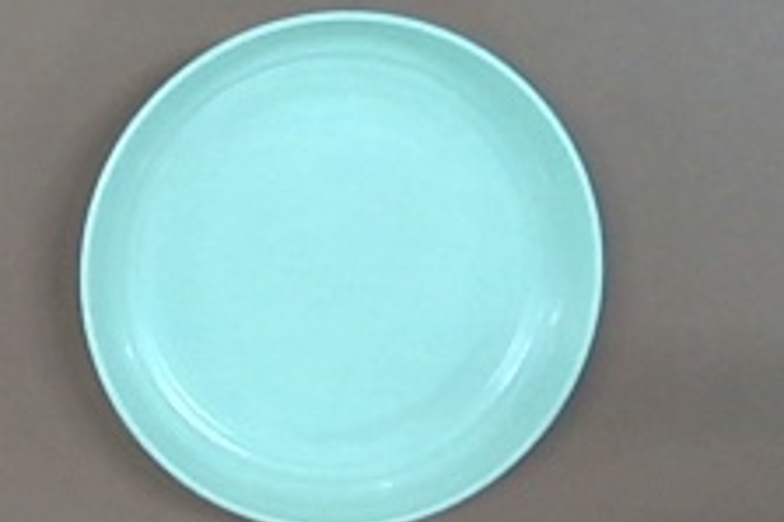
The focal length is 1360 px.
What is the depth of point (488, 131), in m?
0.516
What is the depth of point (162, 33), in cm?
51.7
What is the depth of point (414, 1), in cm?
51.7
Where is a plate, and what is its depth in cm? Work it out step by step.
Pixel: (341, 253)
Edge pixels: (82, 271), (600, 271)
Span in pixels = 600 - 82 = 518 px
Physical span ≈ 19.7 cm
Distance = focal length × physical span / span in pixels = 1360 × 19.7 / 518 = 51.7 cm
